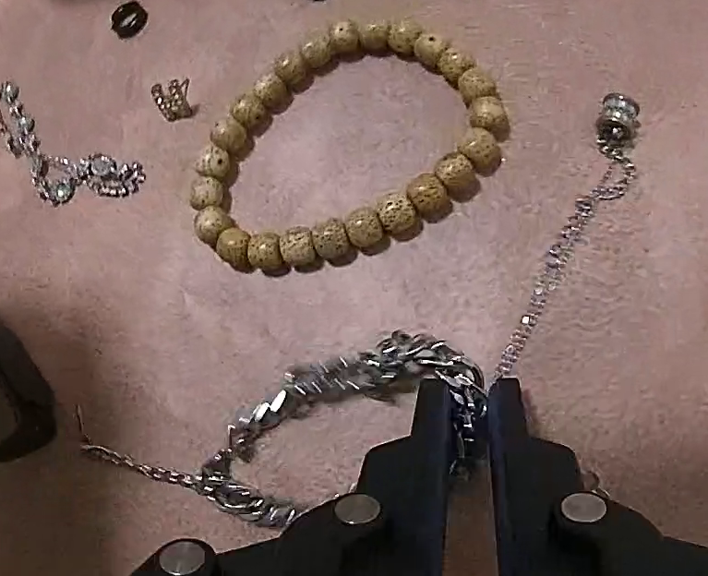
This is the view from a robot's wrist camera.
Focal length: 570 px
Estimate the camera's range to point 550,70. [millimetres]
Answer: 138 millimetres.
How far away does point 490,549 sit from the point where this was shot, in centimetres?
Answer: 12.1 centimetres.
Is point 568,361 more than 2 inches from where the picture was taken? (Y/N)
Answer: Y.
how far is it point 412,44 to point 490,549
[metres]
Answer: 0.130 metres.
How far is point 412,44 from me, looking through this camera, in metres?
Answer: 0.142 metres.
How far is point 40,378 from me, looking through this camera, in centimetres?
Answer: 15.2 centimetres.
